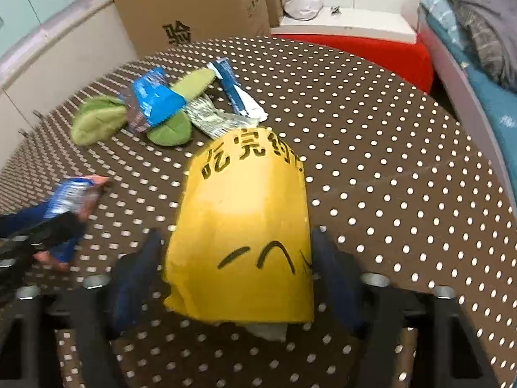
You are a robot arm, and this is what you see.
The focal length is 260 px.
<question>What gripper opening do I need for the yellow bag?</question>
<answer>5.5 centimeters.</answer>
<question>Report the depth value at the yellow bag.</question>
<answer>8.4 centimeters.</answer>
